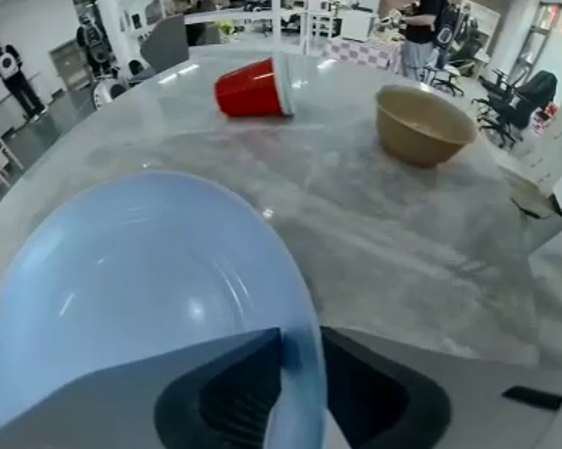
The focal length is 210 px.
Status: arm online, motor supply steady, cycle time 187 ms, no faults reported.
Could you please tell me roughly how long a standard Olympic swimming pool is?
A standard Olympic swimming pool is 50 metres long.
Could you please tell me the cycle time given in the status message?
187 ms
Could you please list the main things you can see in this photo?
I can see a light blue dish held by a gripper, a cup, a bowl, a shiny table, office chairs and people in the background.
The plate at pixel (127, 319) is it farther from camera than the red cup at pixel (256, 90)? Reply YES or NO.
NO
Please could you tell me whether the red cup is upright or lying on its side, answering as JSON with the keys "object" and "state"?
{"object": "red cup", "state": "lying on its side"}
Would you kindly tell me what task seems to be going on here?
The gripper seems to be picking up or moving a piece of tableware at the table.
How far is the red cup at pixel (256, 90) located from the plate at pixel (127, 319)?
About 0.245 metres, straight-line.
Which is more close to camera, the surface at (180, 260) or the tan bowl at pixel (424, 123)?
The surface at (180, 260) is the nearer one.
the depth at the surface at (395, 198)?
Maybe 0.176 metres.
